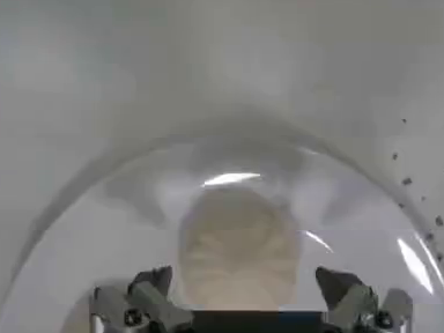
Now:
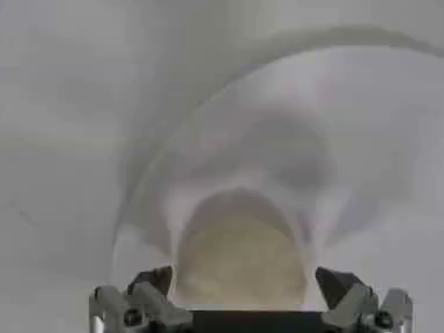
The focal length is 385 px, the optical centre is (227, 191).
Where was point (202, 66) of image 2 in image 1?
[74, 165]
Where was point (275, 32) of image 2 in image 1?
[140, 127]
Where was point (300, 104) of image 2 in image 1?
[166, 192]
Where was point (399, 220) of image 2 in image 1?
[273, 286]
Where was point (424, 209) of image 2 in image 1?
[296, 273]
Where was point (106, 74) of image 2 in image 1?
out of view
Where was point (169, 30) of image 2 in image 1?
[40, 136]
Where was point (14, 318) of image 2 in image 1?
out of view
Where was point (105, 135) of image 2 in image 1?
out of view
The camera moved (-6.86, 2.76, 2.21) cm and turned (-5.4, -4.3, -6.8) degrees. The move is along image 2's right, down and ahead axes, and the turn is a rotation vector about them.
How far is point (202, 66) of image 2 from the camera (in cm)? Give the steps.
In image 1: (74, 165)
Lens distortion: small
Without the rotation = (74, 165) rotated by (5.4, 4.3, 6.8) degrees = (111, 113)
Disparity in x = 111 - 202 = -91 px
Pixels from centre = 111 - 227 = -116 px
Depth = (focal length * move right - pixels from centre * move ahead) / disparity = (385 * (-6.86) - (-116) * 2.21) / (-91) = (-2641.1 - (-256.36)) / (-91) = -2384.74 / (-91) = 26.2 cm
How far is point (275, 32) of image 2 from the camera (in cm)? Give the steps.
In image 1: (140, 127)
Lens distortion: small
Without the rotation = (140, 127) rotated by (5.4, 4.3, 6.8) degrees = (179, 82)
Disparity in x = 179 - 275 = -96 px
Pixels from centre = 179 - 227 = -48 px
Depth = (focal length * move right - pixels from centre * move ahead) / disparity = (385 * (-6.86) - (-48) * 2.21) / (-96) = (-2641.1 - (-106.08)) / (-96) = -2535.02 / (-96) = 26.4 cm
